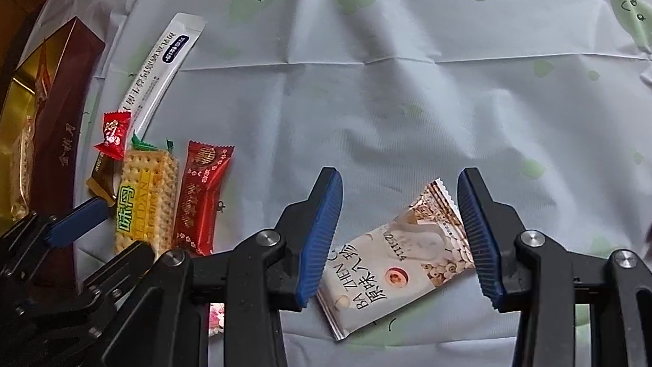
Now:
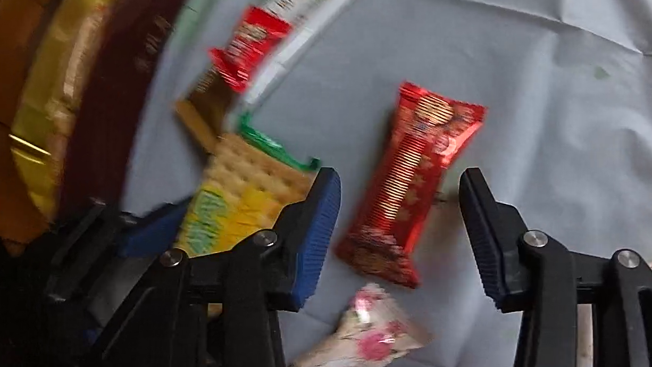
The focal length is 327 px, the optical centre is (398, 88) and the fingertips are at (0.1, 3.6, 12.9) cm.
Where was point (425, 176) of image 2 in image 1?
[197, 197]
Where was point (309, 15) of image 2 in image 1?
[144, 105]
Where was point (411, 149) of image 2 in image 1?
[191, 183]
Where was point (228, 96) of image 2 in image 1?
[112, 169]
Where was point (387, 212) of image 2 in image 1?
[185, 222]
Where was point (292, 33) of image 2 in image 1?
[136, 119]
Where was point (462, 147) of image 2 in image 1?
[221, 174]
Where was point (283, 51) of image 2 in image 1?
[134, 132]
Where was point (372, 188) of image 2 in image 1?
[178, 210]
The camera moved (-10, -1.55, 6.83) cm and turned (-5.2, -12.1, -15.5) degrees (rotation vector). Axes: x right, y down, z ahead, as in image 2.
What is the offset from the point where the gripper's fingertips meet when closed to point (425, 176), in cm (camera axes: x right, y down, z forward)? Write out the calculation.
Match in image 1: (197, 197)
Lens distortion: too large to triangulate
Depth by eye ≈ 11.7 cm
Right of the camera = (x - centre x) * depth / focal length = (425 - 398) * 11.7 / 327 = 1.0 cm
Down from the camera = (y - centre y) * depth / focal length = (176 - 88) * 11.7 / 327 = 3.1 cm
From the fingertips = (right, down, depth) - fingertips = (1.0, 3.1, 11.7) - (0.1, 3.6, 12.9) = (0.9, -0.5, -1.2) cm
Between the fingers? yes
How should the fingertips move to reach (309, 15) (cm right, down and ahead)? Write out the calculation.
Match in image 1: (144, 105)
Lens distortion: too large to triangulate
Depth by eye ≈ 16.5 cm
Right of the camera ≈ -4.7 cm
Down from the camera ≈ -3.8 cm
From the fingertips = (right, down, depth) - fingertips = (-4.7, -3.8, 16.5) - (0.1, 3.6, 12.9) = (-4.8, -7.4, 3.6) cm
Between the fingers? no
